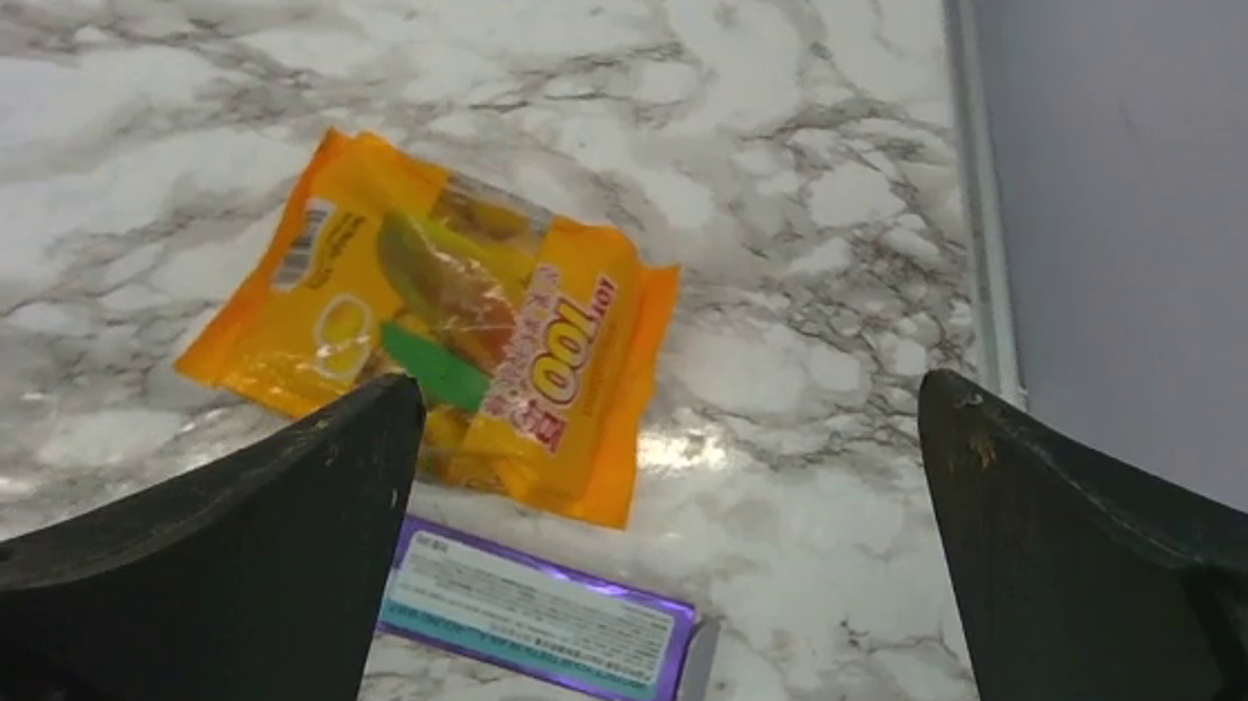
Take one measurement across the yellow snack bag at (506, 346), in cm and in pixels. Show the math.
True span ~ 17.9 cm
Opposite edges: (267, 252), (647, 402)
Span in pixels = sqrt((647 - 267)**2 + (402 - 252)**2) = 409 px
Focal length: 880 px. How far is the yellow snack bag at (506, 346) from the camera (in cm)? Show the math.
Depth = focal length * true span / span in pixels = 880 * 17.9 / 409 = 38.5 cm
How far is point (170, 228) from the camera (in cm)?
42.4
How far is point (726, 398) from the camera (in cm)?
46.0
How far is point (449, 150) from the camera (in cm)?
46.6
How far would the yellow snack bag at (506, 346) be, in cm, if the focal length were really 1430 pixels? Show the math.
Depth = focal length * true span / span in pixels = 1430 * 17.9 / 409 = 62.6 cm
